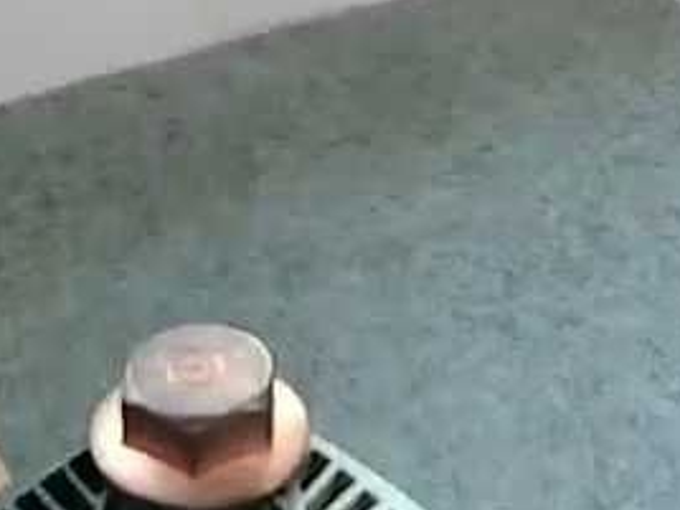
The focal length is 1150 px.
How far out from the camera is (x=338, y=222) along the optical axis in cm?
49.2

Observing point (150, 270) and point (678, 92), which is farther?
point (678, 92)

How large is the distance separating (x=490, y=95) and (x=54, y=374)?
310 millimetres

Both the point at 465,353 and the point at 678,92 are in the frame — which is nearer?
the point at 465,353

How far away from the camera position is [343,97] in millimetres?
572

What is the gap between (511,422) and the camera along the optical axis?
42.3 centimetres

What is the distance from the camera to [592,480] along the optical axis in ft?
1.341

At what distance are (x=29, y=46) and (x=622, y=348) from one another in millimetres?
279

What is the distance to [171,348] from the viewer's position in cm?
11.9

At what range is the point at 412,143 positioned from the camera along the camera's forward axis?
0.555 m

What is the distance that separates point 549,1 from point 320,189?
272mm

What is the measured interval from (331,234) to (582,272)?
4.26 inches

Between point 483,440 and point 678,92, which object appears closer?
point 483,440

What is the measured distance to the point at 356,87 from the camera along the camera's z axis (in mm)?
582

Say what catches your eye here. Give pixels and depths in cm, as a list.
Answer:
- copper-coloured flanged bolt (199, 404): 11.1 cm

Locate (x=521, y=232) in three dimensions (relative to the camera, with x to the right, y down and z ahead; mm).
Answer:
(79, -10, 517)

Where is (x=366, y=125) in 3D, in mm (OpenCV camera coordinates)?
(13, -62, 558)

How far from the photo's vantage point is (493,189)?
0.538 meters
